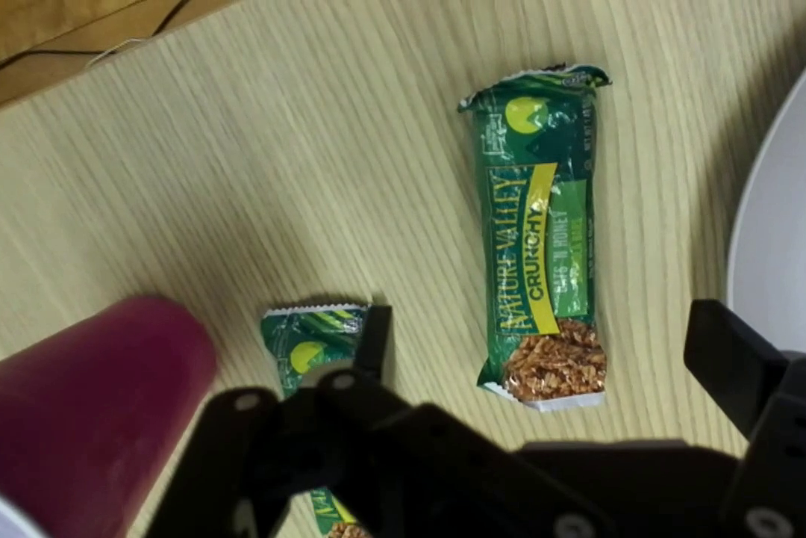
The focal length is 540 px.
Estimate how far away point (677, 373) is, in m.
0.241
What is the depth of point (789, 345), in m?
0.226
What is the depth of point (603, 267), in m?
0.226
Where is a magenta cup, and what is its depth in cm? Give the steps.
Location: (73, 415)
Endpoints: (6, 358), (170, 452)
Apparent size = √((170 − 6)² + (452 − 358)²) = 189 px
Actual size ≈ 6.3 cm
Depth = focal length × actual size / apparent size = 540 × 6.3 / 189 = 18.0 cm
